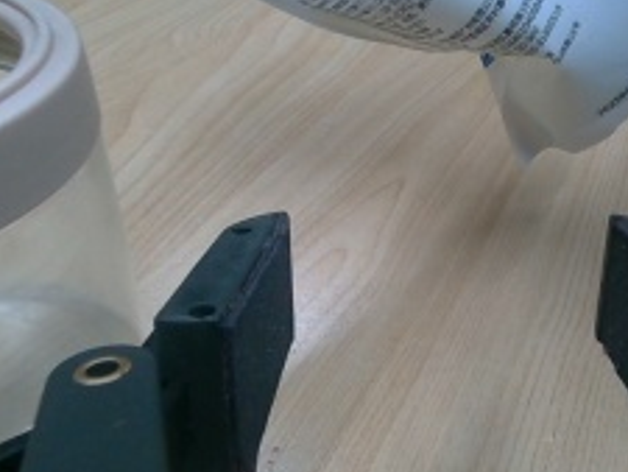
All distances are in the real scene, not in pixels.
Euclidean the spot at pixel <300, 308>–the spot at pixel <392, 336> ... 3 centimetres
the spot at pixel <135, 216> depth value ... 22 centimetres
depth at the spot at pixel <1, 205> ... 10 centimetres
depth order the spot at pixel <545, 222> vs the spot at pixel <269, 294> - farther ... the spot at pixel <545, 222>
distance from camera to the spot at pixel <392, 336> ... 18 centimetres
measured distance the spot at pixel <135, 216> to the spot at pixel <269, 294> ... 15 centimetres
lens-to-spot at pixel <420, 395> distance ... 17 centimetres
